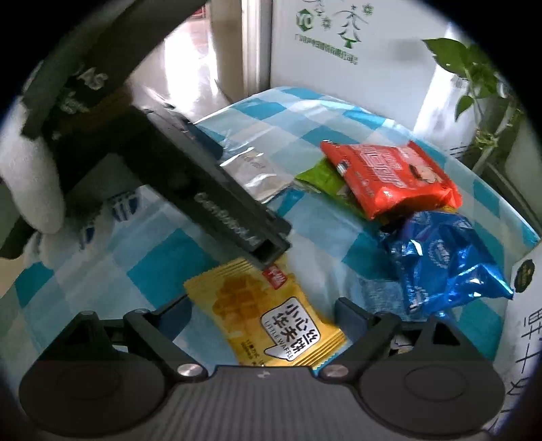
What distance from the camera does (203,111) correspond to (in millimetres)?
877

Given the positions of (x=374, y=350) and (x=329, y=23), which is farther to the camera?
(x=329, y=23)

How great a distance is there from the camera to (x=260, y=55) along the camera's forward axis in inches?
25.14

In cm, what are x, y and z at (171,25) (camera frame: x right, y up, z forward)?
(-3.0, 6.8, 5.8)

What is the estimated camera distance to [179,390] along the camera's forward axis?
0.152ft

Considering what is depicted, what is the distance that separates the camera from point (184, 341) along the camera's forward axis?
14.1 cm

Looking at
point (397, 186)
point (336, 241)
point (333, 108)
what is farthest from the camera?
point (333, 108)

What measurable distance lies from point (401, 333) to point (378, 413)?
0.149ft

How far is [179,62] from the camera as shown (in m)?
1.411

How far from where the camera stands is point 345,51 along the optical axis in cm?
35.2

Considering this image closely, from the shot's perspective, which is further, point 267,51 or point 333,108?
point 267,51

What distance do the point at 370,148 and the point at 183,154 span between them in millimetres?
169

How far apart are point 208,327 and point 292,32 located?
0.635 metres

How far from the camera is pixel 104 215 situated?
120mm

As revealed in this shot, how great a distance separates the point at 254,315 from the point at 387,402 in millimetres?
98

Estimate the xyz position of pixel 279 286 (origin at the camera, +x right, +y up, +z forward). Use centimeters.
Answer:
(0.9, -2.9, 13.9)

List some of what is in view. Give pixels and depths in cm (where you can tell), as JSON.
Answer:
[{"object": "yellow waffle packet", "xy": [271, 315], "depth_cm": 13.2}, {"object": "silver packet", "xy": [252, 173]}]

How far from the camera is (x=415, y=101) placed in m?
0.278
